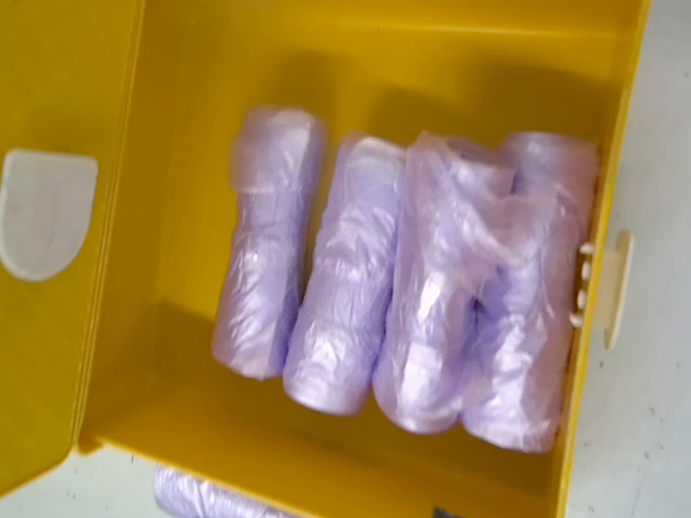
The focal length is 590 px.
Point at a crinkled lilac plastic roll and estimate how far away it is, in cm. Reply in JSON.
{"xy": [281, 138], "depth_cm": 23.4}
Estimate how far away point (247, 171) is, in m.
0.238
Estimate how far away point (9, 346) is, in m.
0.190
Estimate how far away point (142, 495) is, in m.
0.309
